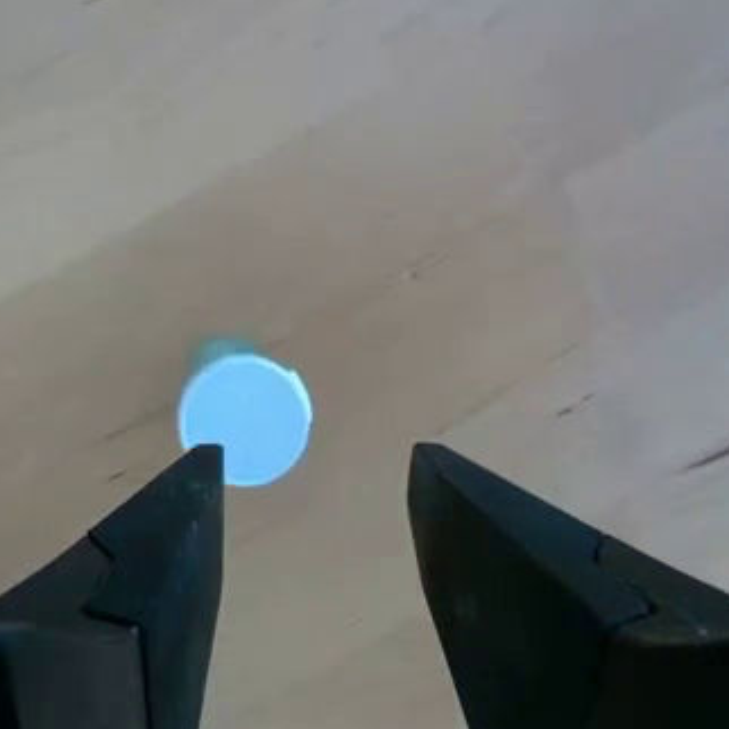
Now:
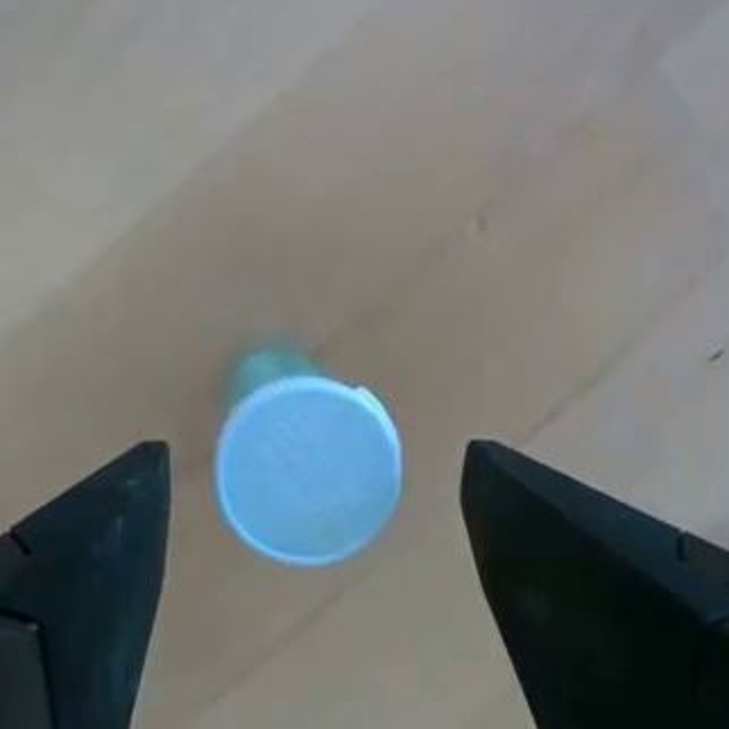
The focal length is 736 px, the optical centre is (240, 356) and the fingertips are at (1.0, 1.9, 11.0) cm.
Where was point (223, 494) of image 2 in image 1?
[182, 435]
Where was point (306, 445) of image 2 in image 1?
[246, 404]
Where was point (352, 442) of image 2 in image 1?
[279, 407]
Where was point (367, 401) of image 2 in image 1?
[295, 381]
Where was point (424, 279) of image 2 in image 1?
[360, 306]
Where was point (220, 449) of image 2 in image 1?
[182, 402]
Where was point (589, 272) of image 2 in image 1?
[486, 328]
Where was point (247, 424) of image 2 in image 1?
[205, 385]
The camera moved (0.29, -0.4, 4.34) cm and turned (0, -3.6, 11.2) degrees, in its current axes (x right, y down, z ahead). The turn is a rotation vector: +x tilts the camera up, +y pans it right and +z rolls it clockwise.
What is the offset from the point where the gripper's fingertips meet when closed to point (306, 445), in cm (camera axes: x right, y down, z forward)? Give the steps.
In image 1: (246, 404)
Lens distortion: small
With the camera's turn undone = (246, 404) rotated by (0, 3.6, -11.2) degrees = (301, 398)
Disparity in y = 398 - 445 = -47 px
Pixels from centre = 398 - 356 = 42 px
Depth = (focal length * move down - pixels from centre * move ahead) / disparity = (736 * (-0.4) - 42 * 4.34) / (-47) = (-294.4 - 182.28) / (-47) = -476.68 / (-47) = 10.1 cm
Right of the camera = (x - centre x) * depth / focal length = (306 - 240) * 10.1 / 736 = 0.9 cm
Down from the camera = (y - centre y) * depth / focal length = (445 - 356) * 10.1 / 736 = 1.2 cm
From the fingertips = (right, down, depth) - fingertips = (0.9, 1.2, 10.1) - (1.0, 1.9, 11.0) = (-0.1, -0.7, -0.9) cm
If I closed now, would that point be between the fingertips? yes
